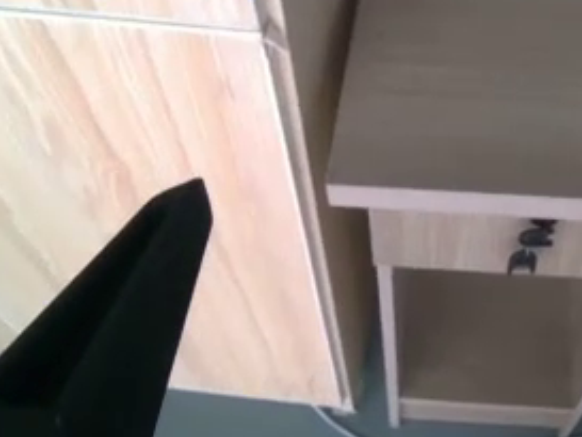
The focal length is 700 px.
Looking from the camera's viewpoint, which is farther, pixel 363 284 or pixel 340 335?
pixel 363 284

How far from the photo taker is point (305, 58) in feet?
1.84

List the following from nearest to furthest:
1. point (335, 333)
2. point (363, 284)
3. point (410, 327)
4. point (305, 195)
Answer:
point (305, 195) → point (335, 333) → point (363, 284) → point (410, 327)

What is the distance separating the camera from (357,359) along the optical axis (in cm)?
107.5

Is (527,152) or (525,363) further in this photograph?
(525,363)

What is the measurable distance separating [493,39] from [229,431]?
0.83 metres

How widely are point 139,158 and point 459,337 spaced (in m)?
0.65

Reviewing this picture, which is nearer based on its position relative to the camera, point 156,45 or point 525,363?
point 156,45

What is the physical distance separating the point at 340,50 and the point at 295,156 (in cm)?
13.5

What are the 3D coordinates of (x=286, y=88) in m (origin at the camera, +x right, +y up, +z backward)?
(-0.002, 0.098, -0.546)

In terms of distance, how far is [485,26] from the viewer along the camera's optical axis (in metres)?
0.63

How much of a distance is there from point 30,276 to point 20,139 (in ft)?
0.97

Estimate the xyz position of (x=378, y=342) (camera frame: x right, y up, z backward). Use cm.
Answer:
(15.5, -21.9, -123.6)

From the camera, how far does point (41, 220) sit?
781mm

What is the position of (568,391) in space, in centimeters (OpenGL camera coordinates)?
(42.2, -26.6, -102.4)

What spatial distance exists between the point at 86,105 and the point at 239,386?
634 mm

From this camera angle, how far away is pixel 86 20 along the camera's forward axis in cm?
51.5

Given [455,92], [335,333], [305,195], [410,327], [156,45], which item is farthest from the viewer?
[410,327]

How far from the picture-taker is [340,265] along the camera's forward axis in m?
0.81

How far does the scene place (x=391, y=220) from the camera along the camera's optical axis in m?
0.59

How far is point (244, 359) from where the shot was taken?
3.319 ft

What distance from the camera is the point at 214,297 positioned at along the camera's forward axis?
856 millimetres

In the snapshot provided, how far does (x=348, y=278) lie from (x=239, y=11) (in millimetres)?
482
